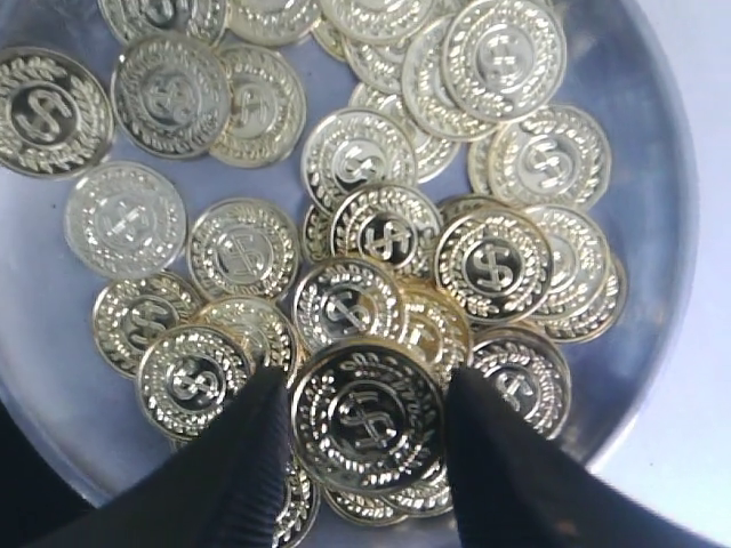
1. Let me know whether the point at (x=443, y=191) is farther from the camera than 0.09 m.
yes
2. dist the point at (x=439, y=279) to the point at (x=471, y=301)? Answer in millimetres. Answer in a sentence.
The segment joining the point at (x=439, y=279) and the point at (x=471, y=301) has a length of 12 mm.
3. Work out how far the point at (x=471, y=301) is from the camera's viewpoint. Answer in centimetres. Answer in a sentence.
The point at (x=471, y=301) has a depth from the camera of 16.4 cm.
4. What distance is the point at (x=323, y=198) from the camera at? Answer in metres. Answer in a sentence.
The estimated depth of the point at (x=323, y=198) from the camera is 0.163 m.
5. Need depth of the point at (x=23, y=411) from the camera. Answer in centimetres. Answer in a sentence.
The estimated depth of the point at (x=23, y=411) from the camera is 15.8 cm.
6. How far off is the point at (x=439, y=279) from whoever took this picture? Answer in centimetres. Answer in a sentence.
From the lens, the point at (x=439, y=279) is about 16.4 cm away.
